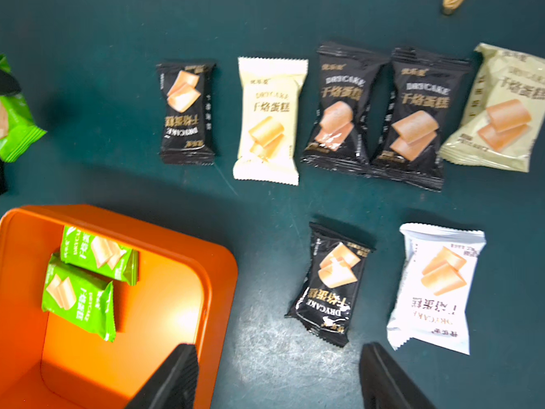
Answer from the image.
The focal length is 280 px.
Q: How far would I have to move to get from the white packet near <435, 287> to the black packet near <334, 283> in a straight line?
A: 7.1 cm
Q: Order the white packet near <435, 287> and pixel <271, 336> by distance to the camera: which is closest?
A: The white packet near <435, 287>
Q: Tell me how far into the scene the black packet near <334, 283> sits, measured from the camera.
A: 21.2 cm
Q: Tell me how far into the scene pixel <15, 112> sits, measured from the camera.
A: 22.6 cm
